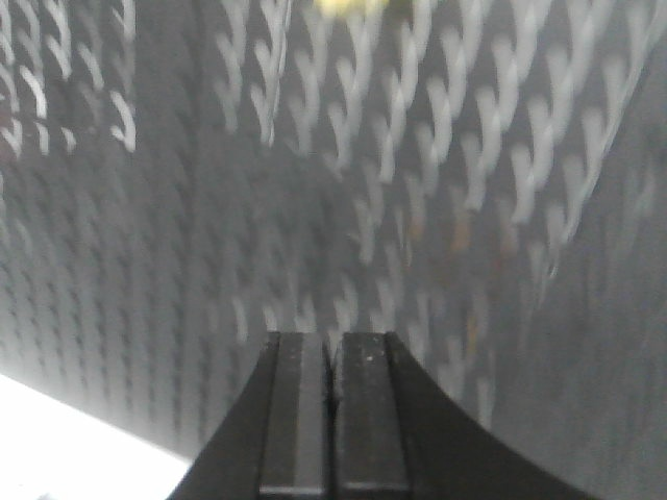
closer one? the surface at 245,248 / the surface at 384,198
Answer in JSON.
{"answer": "surface at 384,198"}
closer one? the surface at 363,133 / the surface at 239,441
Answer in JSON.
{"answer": "surface at 239,441"}
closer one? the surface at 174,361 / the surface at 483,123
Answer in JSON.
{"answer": "surface at 483,123"}
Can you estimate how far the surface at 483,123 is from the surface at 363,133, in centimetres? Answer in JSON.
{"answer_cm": 4.0}
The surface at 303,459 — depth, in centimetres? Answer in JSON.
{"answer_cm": 7.1}
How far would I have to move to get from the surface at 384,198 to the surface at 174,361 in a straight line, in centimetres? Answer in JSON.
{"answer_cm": 14.3}
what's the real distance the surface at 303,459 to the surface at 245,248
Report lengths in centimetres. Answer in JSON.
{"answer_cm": 15.1}
